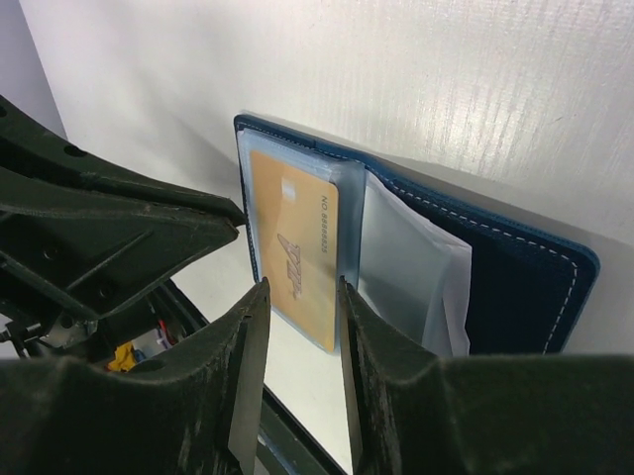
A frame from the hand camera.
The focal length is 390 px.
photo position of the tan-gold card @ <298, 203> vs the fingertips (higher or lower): higher
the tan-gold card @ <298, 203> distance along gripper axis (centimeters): 3.0
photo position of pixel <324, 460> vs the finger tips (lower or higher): lower
